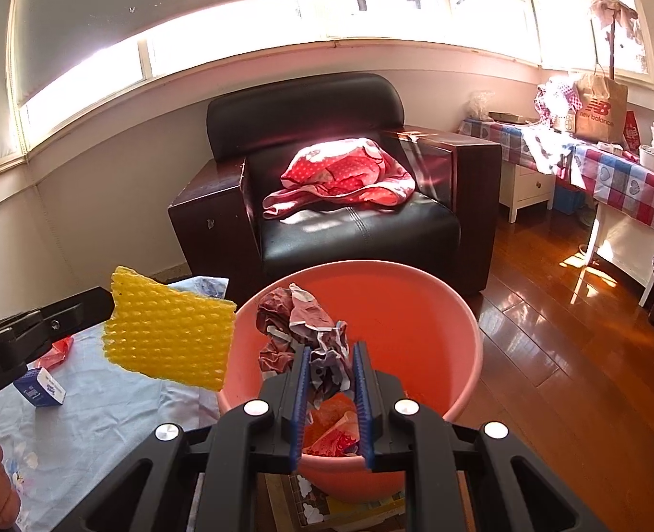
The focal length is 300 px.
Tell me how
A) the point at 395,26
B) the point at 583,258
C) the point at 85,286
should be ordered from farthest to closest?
1. the point at 85,286
2. the point at 395,26
3. the point at 583,258

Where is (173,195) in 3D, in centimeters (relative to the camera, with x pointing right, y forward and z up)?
(-71.0, 121.9, 33.3)

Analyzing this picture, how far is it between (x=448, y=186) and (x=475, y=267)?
11.75 inches

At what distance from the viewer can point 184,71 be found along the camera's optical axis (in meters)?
0.915

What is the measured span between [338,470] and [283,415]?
0.336ft

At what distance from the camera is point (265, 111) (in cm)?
101.5

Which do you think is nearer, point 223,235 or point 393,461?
point 393,461

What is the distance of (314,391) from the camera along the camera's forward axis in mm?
118

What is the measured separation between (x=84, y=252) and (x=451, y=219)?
1669 mm

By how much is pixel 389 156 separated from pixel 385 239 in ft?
1.462

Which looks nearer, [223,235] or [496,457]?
[496,457]

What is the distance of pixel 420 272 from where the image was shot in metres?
0.282

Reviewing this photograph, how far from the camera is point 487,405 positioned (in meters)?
0.621

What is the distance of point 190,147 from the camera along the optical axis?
1134mm

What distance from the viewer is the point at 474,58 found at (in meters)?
1.219

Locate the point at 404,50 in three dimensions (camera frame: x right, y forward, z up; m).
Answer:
(0.376, 1.133, 1.062)

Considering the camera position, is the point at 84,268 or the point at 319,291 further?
the point at 84,268

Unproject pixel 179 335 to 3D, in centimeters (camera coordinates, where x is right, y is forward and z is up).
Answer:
(-8.0, 14.3, -3.7)

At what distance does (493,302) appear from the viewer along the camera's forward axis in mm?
930

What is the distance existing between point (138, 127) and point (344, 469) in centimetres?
140.0

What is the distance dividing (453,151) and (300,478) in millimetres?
786

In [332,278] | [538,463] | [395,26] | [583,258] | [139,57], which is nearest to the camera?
[538,463]

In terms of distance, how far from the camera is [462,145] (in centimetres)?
67.8
